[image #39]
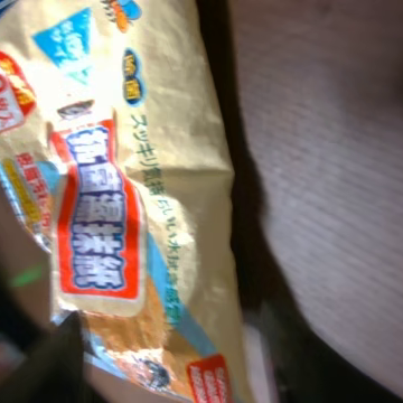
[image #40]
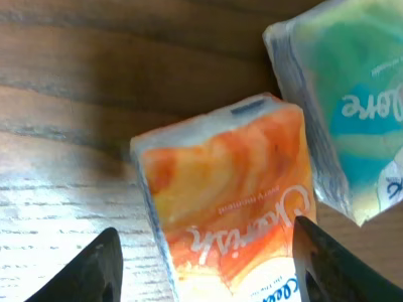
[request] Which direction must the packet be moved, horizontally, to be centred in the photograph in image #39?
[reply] right
